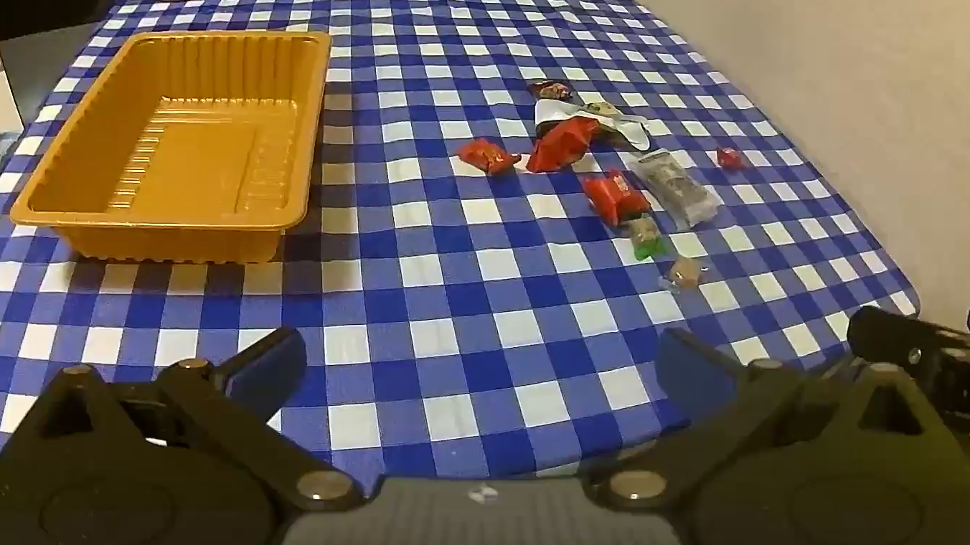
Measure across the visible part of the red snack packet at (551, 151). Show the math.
Physical size ≈ 7.5 cm
Edges: (527, 168), (596, 122)
Size in pixels = √((596 − 527)² + (168 − 122)²) = 83 px
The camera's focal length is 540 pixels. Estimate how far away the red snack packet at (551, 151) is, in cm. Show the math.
Depth = focal length × physical size / size in pixels = 540 × 7.5 / 83 = 48.8 cm
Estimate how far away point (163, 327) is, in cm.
29.6
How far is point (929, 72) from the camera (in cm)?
38.1
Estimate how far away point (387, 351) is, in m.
0.32
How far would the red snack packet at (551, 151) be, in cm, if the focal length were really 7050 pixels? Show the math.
Depth = focal length × physical size / size in pixels = 7050 × 7.5 / 83 = 637.0 cm
